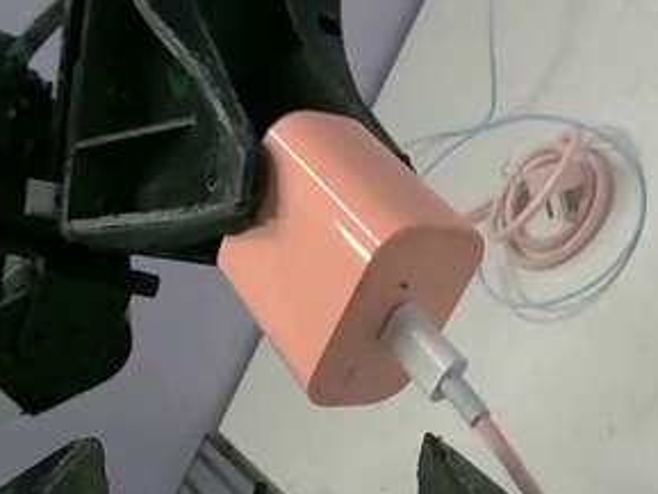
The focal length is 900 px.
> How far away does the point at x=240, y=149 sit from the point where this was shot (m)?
approximately 0.177 meters
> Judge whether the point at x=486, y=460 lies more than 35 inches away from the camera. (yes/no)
no
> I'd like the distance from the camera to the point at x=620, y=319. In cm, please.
approximately 53.7 centimeters
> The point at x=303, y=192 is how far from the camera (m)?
approximately 0.168 meters
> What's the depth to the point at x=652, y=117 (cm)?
approximately 58.8 centimeters
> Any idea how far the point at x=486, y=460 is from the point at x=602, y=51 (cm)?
approximately 29.9 centimeters
